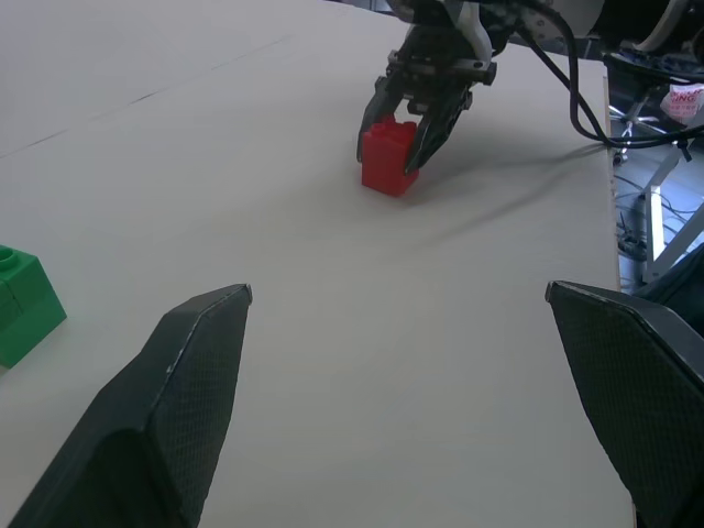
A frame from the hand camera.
I need to know which of point x=675, y=488 and the red cube located at x=389, y=156 is farther from the camera.
The red cube located at x=389, y=156
dist the red cube located at x=389, y=156 to point x=431, y=83 (millimetres)?
Approximately 56 millimetres
is point x=337, y=183 closer than 410 millimetres to the camera
Write 1 for yes and 0 for no.
1
Point x=344, y=175 further away than point x=226, y=319? Write 1 for yes and 0 for no.
1
Taking 440 millimetres as the threshold, is point x=431, y=83 beyond it from the camera? Write 1 for yes and 0 for no.
0
